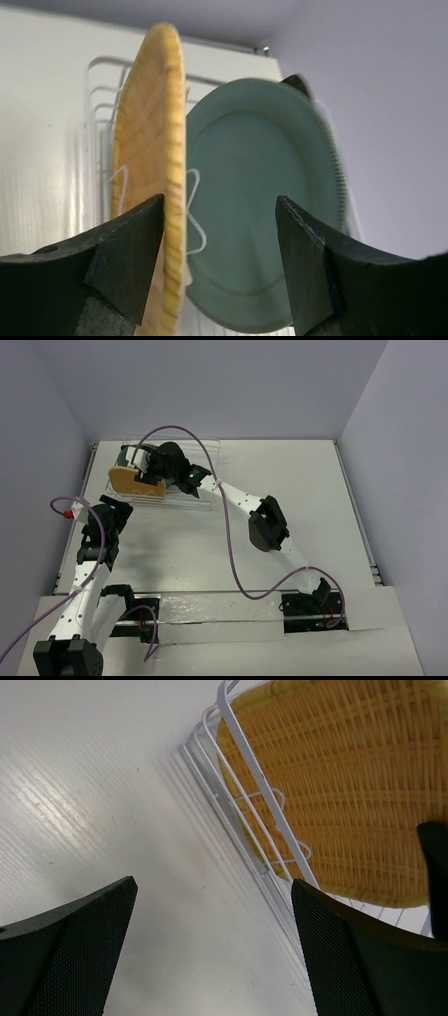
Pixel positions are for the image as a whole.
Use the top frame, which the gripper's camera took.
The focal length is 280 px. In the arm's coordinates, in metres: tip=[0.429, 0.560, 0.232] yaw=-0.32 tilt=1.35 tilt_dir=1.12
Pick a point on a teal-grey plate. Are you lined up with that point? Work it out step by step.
Teal-grey plate: pixel (261, 210)
Spot straight below the gripper: (134, 248)
Offset right in the picture ≈ 0.070 m
Offset up in the picture ≈ 0.019 m
Picture right, in the arm's axes = (cos(yaw), sin(yaw)) = (cos(-0.32), sin(-0.32)) = (0.949, -0.315)
Picture up, in the arm's axes = (-sin(yaw), cos(yaw)) = (0.315, 0.949)
Move = offset right × picture right + offset up × picture up = 0.070 × (0.949, -0.315) + 0.019 × (0.315, 0.949) = (0.072, -0.004) m
Goal = tip + move = (0.429, 0.560) + (0.072, -0.004) = (0.501, 0.556) m
Distance to move = √(0.072² + (-0.004)²) = 0.072 m
Lined up (within 0.02 m)? 0.072 ≥ 0.02, so no
